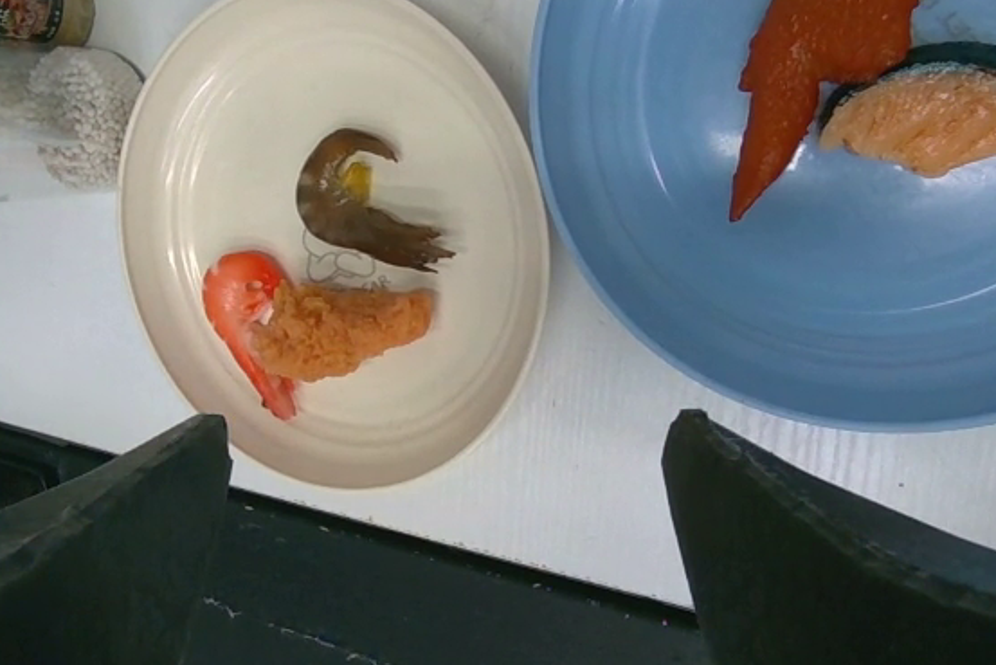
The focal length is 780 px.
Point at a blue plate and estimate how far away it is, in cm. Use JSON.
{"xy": [910, 303], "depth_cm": 23.4}
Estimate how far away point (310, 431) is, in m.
0.342
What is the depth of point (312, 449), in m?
0.339
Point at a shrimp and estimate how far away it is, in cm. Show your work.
Position in the image: (353, 226)
Opposite edges: (322, 141), (395, 265)
Size in the image = √((395 - 322)² + (265 - 141)²) = 144 px
True size ≈ 5.7 cm
Distance = focal length × true size / size in the image = 780 × 5.7 / 144 = 30.9 cm
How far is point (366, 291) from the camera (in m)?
0.314
